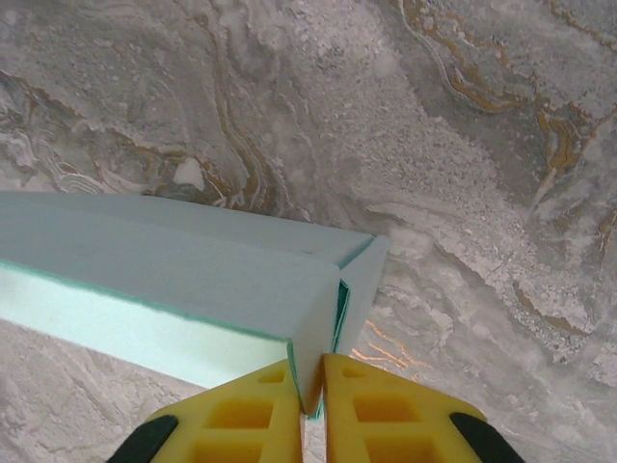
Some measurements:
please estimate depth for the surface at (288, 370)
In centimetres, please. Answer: Close to 8.2 centimetres.
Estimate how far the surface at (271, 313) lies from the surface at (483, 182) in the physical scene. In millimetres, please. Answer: Straight line: 146 millimetres.
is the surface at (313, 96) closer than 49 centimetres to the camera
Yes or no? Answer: yes
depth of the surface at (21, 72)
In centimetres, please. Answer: 26.0 centimetres.
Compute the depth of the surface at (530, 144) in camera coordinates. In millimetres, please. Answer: About 179 millimetres from the camera.
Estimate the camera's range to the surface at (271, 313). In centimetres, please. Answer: 8.2 centimetres, roughly.
